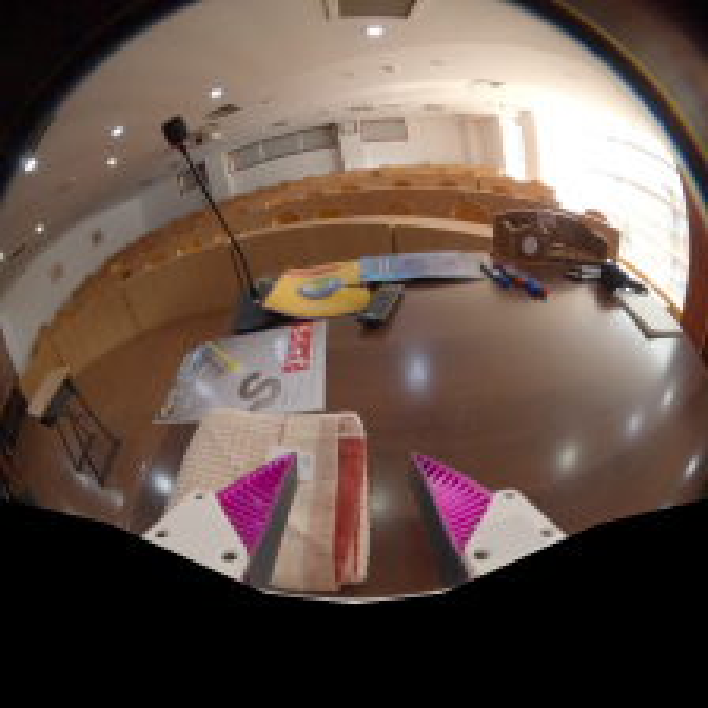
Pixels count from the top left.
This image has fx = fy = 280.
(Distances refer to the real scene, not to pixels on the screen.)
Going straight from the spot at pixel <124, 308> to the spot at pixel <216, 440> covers 3.9 meters.
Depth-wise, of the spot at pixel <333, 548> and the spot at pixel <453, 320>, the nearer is the spot at pixel <333, 548>.
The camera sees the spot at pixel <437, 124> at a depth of 5.0 meters.
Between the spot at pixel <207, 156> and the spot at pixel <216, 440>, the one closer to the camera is the spot at pixel <216, 440>.
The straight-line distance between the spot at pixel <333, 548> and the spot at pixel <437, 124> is 8.1 meters.
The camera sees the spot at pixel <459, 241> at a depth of 1.6 meters.
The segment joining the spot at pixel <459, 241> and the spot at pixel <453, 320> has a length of 1.4 meters.
